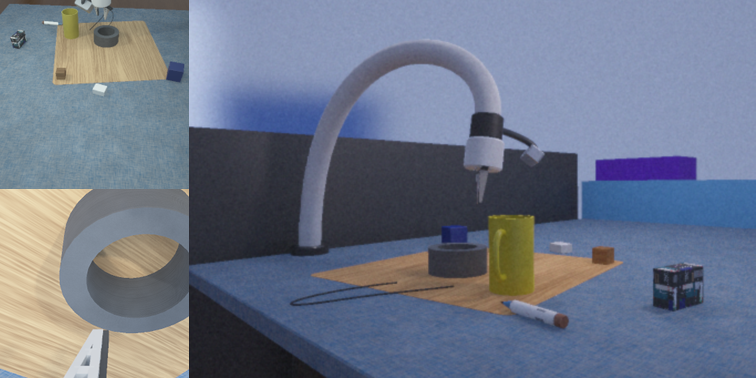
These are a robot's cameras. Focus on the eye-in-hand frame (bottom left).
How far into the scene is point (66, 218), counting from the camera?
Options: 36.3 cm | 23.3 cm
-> 23.3 cm
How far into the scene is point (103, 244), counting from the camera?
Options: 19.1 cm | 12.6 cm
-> 19.1 cm
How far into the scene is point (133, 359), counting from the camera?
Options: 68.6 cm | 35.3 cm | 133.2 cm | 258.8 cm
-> 35.3 cm
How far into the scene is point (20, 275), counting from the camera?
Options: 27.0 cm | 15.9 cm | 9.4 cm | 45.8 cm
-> 27.0 cm
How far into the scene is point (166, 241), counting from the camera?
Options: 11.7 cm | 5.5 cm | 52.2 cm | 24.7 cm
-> 24.7 cm
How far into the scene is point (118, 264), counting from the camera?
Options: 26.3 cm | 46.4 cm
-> 26.3 cm
